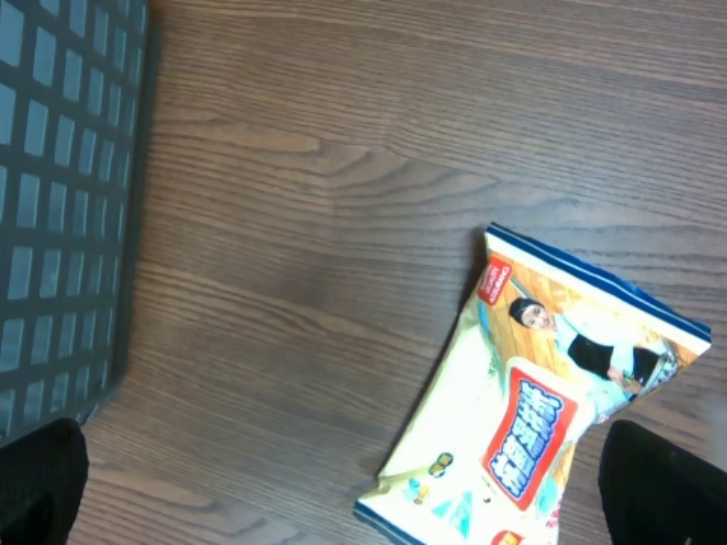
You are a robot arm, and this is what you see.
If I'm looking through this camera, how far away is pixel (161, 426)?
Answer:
Its depth is about 14.7 in.
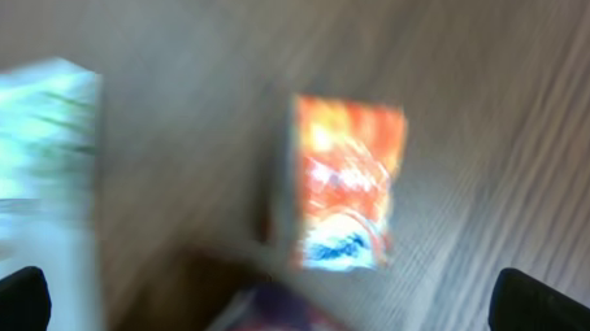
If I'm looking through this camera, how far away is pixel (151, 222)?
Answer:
Its depth is about 7.6 in.
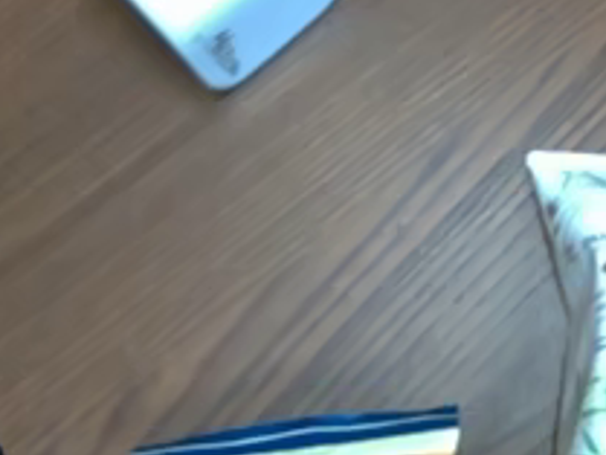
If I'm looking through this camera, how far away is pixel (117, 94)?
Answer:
Its depth is about 19.8 in.
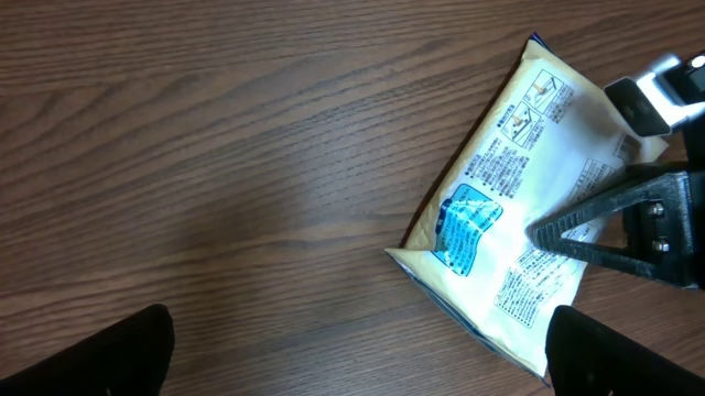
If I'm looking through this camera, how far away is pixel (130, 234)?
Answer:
Its depth is about 9.4 in.
